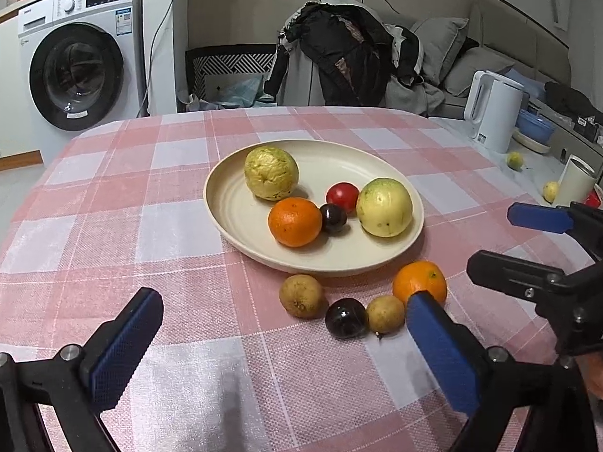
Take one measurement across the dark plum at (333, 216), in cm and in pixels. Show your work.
Physical size ≈ 2.3 cm
Edge pixels: (333, 204), (335, 233)
Size in pixels = sqrt((335 - 333)^2 + (233 - 204)^2) = 29 px
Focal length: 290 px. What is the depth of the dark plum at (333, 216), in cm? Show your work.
Depth = focal length * physical size / size in pixels = 290 * 2.3 / 29 = 23.0 cm
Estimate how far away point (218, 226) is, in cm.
20.4
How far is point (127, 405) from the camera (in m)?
0.12
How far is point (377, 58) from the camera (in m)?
0.94
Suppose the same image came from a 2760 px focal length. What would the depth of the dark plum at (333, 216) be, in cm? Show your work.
Depth = focal length * physical size / size in pixels = 2760 * 2.3 / 29 = 218.9 cm
